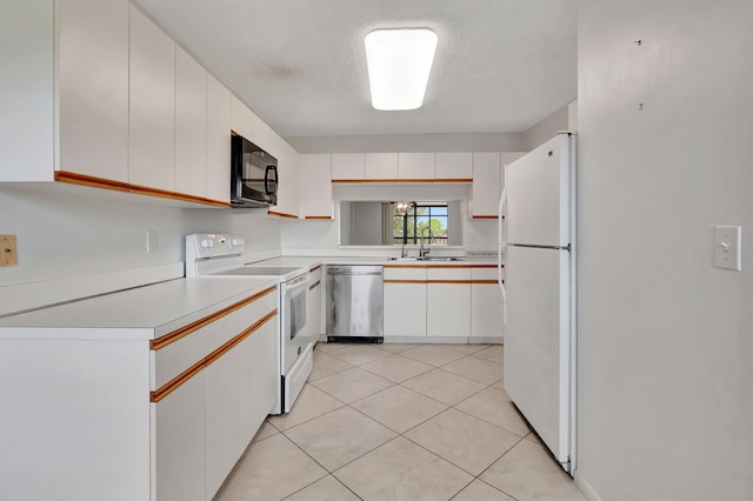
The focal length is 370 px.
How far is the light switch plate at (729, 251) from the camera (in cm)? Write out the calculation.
Edges: (727, 225), (727, 269)
Real span ≈ 11.4 cm
Span in the image = 269 - 225 = 44 px
Depth = focal length * real span / span in the image = 370 * 11.4 / 44 = 95.9 cm
